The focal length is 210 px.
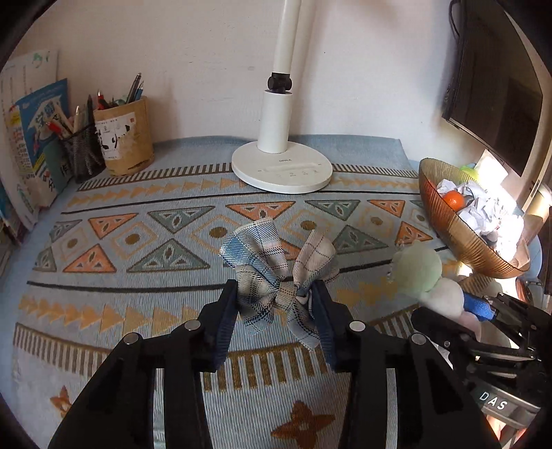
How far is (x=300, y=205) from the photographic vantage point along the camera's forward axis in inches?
10.22

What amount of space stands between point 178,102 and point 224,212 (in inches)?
9.41

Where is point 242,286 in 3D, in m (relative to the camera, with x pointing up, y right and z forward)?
(-0.031, -0.017, 0.113)

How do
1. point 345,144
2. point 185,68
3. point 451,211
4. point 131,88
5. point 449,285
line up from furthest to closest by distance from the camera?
1. point 345,144
2. point 185,68
3. point 131,88
4. point 451,211
5. point 449,285

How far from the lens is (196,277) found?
175mm

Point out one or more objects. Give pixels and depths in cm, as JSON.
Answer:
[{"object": "patterned tablecloth", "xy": [145, 304], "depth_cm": 14.8}, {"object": "toy", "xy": [424, 276], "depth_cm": 12.2}, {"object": "plaid fabric bow", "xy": [273, 273], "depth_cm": 11.6}]

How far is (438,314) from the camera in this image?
0.104m

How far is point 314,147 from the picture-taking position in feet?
1.252

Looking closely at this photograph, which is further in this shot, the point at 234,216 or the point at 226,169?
the point at 226,169

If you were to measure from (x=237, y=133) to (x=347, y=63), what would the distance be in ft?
0.842

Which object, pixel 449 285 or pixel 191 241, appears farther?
pixel 191 241

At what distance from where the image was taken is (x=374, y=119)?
380 mm

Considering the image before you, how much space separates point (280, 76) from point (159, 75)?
209 millimetres

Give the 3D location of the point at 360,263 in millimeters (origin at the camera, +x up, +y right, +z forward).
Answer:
(-34, 89, 203)

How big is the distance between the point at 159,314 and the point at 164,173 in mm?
225

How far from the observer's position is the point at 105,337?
117 mm

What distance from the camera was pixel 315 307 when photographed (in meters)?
0.102

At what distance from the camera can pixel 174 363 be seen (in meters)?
0.054
